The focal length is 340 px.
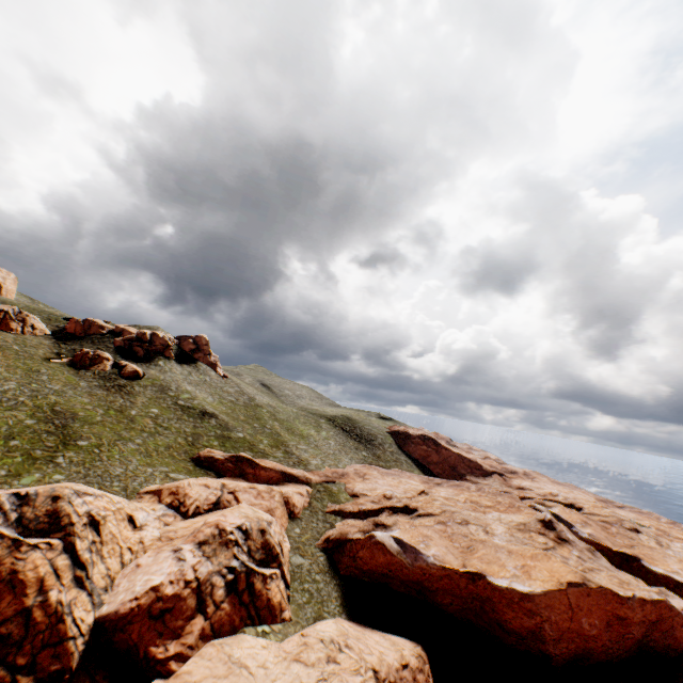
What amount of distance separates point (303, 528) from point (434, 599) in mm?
16727

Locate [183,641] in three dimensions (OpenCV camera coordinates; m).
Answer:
(-10.96, 20.78, 23.62)

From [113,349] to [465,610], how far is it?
239 ft

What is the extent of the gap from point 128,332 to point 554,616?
271 ft

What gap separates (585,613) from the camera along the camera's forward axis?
33406 millimetres

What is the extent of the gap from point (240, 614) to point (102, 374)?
5060cm

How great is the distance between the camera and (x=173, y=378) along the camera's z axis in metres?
69.3

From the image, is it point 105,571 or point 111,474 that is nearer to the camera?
point 105,571

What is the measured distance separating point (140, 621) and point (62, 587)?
18.8ft

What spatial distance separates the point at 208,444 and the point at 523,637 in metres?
46.1

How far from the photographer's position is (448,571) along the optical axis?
3484 cm

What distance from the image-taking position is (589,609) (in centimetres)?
3353

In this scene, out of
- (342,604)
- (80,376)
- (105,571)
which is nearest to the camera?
(105,571)

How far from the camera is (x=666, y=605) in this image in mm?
37219

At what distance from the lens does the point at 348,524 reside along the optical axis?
4559 centimetres

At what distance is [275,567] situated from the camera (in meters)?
31.8

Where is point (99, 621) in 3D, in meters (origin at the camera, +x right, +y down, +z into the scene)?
(-16.37, 18.97, 23.12)

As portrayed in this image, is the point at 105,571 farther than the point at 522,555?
No

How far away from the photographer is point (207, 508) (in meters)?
38.2

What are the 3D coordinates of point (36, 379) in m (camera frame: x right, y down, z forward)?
(-46.45, 5.78, 52.06)

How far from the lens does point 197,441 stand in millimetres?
54031

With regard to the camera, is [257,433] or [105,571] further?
[257,433]

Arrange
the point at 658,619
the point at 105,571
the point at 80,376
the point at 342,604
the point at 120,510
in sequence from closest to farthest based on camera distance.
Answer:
1. the point at 105,571
2. the point at 120,510
3. the point at 342,604
4. the point at 658,619
5. the point at 80,376
